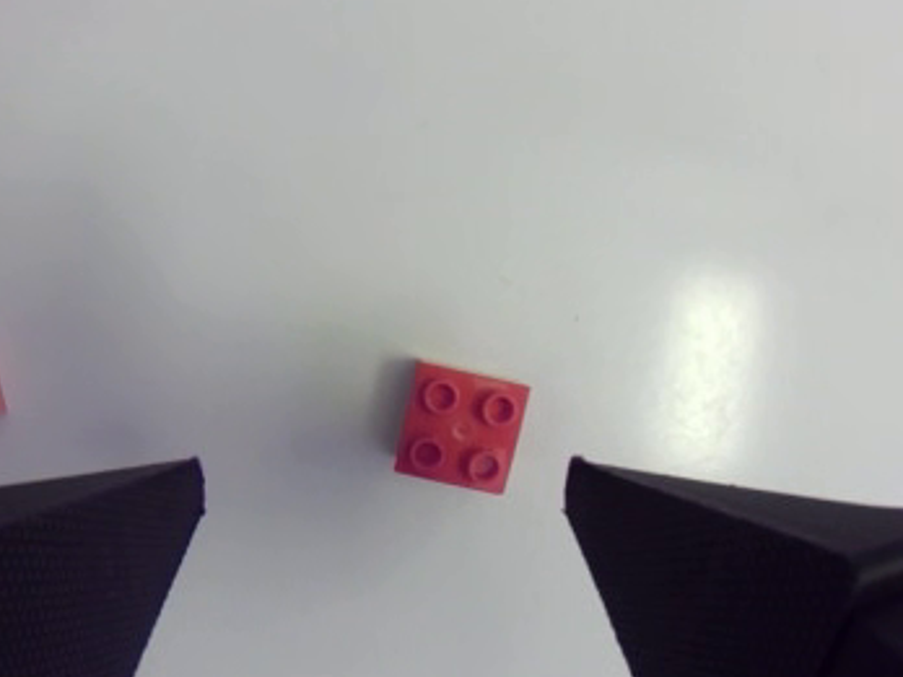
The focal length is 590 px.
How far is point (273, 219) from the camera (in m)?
0.181
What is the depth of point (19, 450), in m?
0.186
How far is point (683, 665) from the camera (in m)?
0.062
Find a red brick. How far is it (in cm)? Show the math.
Position in the image: (457, 426)
Opposite edges: (404, 415), (515, 441)
Size in pixels = sqrt((515 - 404)^2 + (441 - 415)^2) = 114 px
Physical size: about 3.1 cm
Depth = focal length * physical size / size in pixels = 590 * 3.1 / 114 = 16.0 cm
